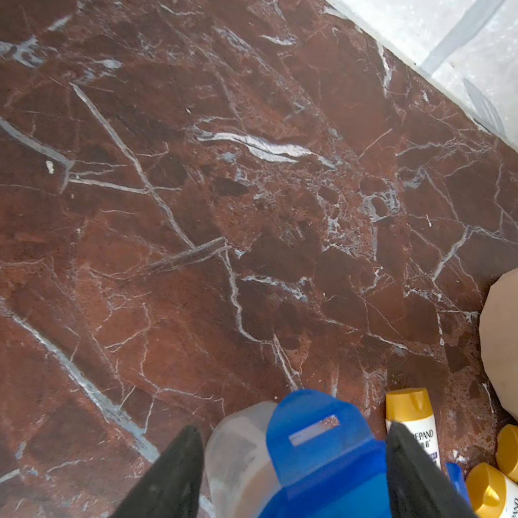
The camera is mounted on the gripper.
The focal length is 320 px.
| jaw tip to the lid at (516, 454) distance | 29.3 cm |
